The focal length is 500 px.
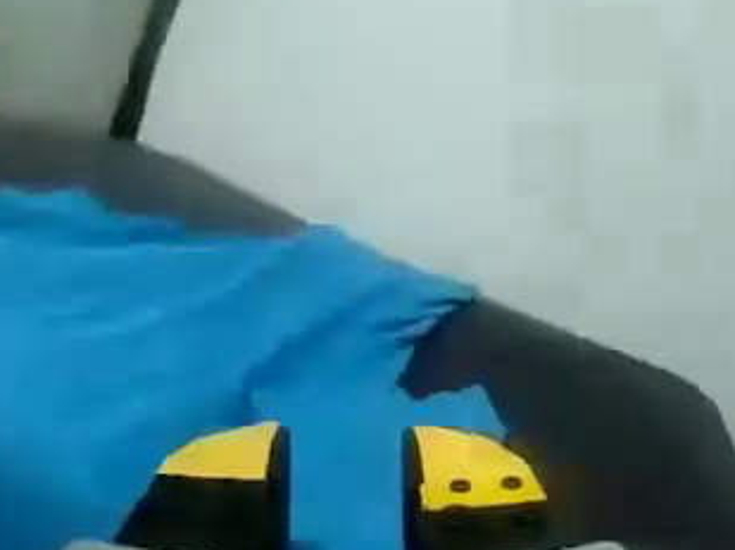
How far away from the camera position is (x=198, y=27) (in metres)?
0.99

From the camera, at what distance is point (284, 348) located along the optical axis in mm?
319

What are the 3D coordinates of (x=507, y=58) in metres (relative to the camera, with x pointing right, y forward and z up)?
(0.208, 0.666, 0.310)

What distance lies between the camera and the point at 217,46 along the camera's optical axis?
95.9 centimetres

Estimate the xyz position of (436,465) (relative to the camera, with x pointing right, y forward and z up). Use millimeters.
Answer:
(14, 99, -40)

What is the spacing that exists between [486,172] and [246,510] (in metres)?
0.68

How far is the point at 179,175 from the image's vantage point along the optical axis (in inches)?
32.53

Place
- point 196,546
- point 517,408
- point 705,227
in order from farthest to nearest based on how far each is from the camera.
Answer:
1. point 705,227
2. point 517,408
3. point 196,546

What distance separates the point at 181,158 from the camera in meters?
1.01

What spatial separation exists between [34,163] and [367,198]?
50.4 centimetres

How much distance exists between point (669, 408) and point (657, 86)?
41.3 cm

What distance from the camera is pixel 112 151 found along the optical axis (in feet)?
2.72

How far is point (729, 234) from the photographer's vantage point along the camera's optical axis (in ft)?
1.75

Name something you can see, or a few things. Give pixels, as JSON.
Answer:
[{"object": "cloth", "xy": [48, 344]}]

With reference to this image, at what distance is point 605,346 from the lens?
2.052 ft

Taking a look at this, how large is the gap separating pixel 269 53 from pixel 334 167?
28.2 cm

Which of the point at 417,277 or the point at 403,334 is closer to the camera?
the point at 403,334

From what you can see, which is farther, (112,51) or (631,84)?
(112,51)
